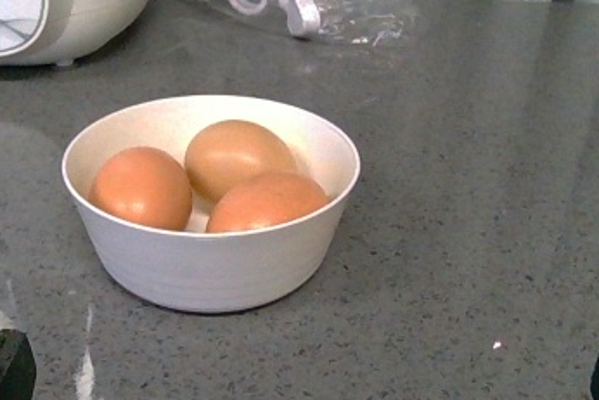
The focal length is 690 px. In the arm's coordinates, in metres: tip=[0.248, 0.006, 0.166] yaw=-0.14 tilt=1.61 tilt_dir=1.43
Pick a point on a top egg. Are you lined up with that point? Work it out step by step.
Top egg: at (231, 153)
Spot straight below the gripper: below the picture
Error right in the picture ≈ -0.016 m
Error up in the picture ≈ 0.190 m
Picture right, in the arm's axes = (cos(yaw), sin(yaw)) = (cos(-0.14), sin(-0.14)) = (0.990, -0.140)
Picture up, in the arm's axes = (-sin(yaw), cos(yaw)) = (0.140, 0.990)
Move = error right × picture right + error up × picture up = -0.016 × (0.990, -0.140) + 0.190 × (0.140, 0.990) = (0.011, 0.190) m
New position = tip + move = (0.248, 0.006) + (0.011, 0.190) = (0.259, 0.196) m
Distance to move = √(0.011² + 0.190²) = 0.190 m
Lined up (within 0.02 m)? 0.190 ≥ 0.02, so no
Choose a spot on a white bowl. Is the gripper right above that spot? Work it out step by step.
White bowl: at (193, 270)
Spot straight below the gripper: below the picture
Error right in the picture ≈ -0.028 m
Error up in the picture ≈ 0.123 m
Picture right, in the arm's axes = (cos(yaw), sin(yaw)) = (cos(-0.14), sin(-0.14)) = (0.990, -0.140)
Picture up, in the arm's axes = (-sin(yaw), cos(yaw)) = (0.140, 0.990)
Move = error right × picture right + error up × picture up = -0.028 × (0.990, -0.140) + 0.123 × (0.140, 0.990) = (-0.010, 0.126) m
New position = tip + move = (0.248, 0.006) + (-0.010, 0.126) = (0.238, 0.132) m
Distance to move = √((-0.010)² + 0.126²) = 0.126 m
Lined up (within 0.02 m)? 0.126 ≥ 0.02, so no
